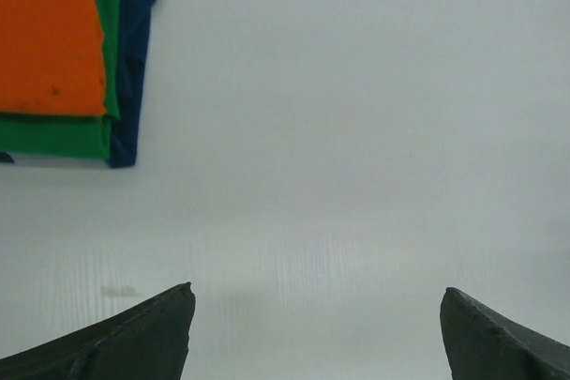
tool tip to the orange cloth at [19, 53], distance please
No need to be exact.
0.27 m.
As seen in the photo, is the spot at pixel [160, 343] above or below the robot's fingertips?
Below.
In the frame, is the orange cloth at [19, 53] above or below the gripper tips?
Above.
